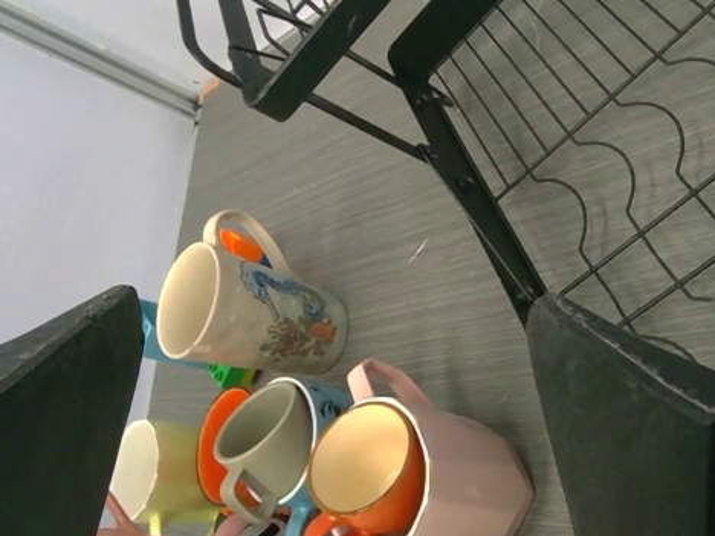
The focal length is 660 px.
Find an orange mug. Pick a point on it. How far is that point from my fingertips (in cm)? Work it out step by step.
Where the fingertips would meet: at (332, 308), depth ≈ 14.9 cm
Orange mug: at (365, 463), depth ≈ 34.5 cm
Forward = object depth - fingertip depth = 34.5 - 14.9 = 19.6 cm
Right of the fingertips ≈ 1.3 cm
Down from the fingertips ≈ 10.5 cm
Total distance = sqrt(forward^2 + right^2 + down^2) = sqrt(19.6^2 + 1.3^2 + 10.5^2) = 22.3 cm
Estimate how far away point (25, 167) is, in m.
0.84
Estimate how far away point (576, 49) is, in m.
0.46
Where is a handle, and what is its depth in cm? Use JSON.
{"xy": [222, 216], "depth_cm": 56.4}
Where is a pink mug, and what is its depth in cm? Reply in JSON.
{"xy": [477, 495], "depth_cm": 35.1}
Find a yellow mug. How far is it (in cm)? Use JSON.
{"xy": [158, 494], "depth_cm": 52.1}
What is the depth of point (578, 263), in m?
0.41
